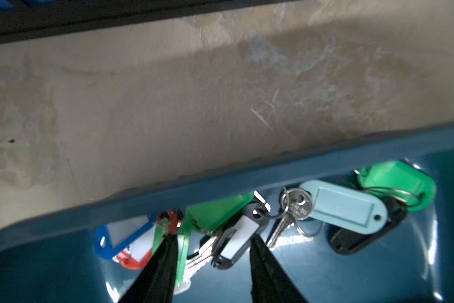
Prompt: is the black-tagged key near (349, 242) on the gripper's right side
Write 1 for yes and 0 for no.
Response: 1

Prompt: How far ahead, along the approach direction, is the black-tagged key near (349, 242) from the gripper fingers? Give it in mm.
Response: Around 6 mm to go.

